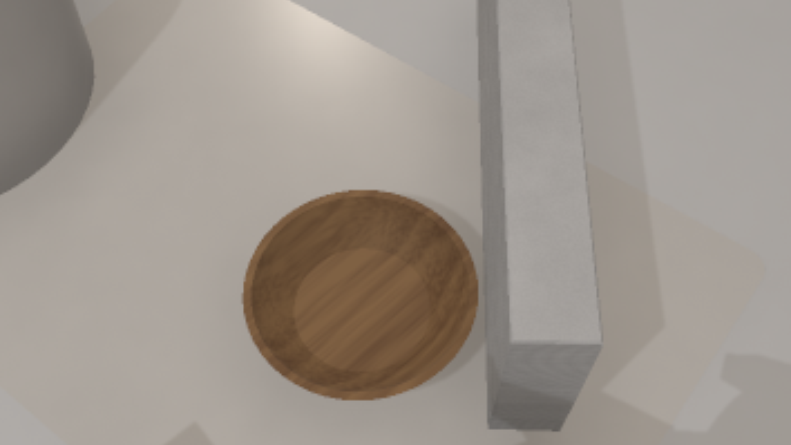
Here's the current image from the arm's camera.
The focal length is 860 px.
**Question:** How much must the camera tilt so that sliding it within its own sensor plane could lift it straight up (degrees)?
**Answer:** 59°

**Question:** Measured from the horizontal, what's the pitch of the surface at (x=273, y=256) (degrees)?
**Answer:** 52°

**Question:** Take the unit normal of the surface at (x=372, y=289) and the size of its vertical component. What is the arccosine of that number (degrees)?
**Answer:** 0°

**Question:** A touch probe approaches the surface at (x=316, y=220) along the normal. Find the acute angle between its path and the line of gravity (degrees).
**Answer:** 53°

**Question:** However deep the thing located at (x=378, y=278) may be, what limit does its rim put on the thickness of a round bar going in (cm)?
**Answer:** 8.8cm

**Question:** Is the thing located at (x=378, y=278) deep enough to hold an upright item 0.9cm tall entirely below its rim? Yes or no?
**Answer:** Yes

